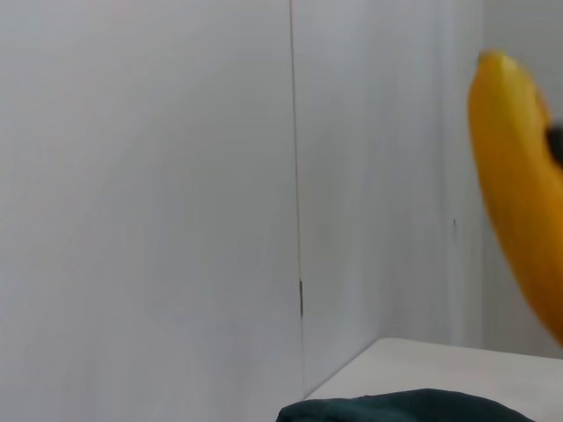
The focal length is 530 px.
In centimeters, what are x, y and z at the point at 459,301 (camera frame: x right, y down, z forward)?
(46.0, 22.2, 135.1)

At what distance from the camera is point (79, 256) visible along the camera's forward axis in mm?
365

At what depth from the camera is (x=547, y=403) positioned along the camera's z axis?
2.113 feet

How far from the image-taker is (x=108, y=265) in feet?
1.267

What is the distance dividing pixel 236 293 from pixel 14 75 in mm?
282

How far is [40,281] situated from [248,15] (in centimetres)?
32.4

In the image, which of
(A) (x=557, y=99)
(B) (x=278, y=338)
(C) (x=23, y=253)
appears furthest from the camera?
(A) (x=557, y=99)

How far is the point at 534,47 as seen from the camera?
1.477 m

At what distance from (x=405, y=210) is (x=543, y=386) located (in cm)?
36.8

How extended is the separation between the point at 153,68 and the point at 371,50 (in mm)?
460

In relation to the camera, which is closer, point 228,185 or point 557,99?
point 228,185

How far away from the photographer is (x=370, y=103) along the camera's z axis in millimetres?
799

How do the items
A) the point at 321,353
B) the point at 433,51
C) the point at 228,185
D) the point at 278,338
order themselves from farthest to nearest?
the point at 433,51 → the point at 321,353 → the point at 278,338 → the point at 228,185

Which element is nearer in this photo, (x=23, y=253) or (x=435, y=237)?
(x=23, y=253)

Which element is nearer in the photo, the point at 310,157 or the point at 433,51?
the point at 310,157

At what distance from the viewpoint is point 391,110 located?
0.878 metres

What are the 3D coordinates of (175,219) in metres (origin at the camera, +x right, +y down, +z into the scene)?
(-0.083, 0.005, 0.445)

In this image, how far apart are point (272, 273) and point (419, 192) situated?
0.536 meters

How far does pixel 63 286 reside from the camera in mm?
355

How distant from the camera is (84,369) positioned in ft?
1.222

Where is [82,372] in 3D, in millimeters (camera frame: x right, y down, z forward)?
(-132, 109, 370)

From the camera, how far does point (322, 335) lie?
27.17 inches
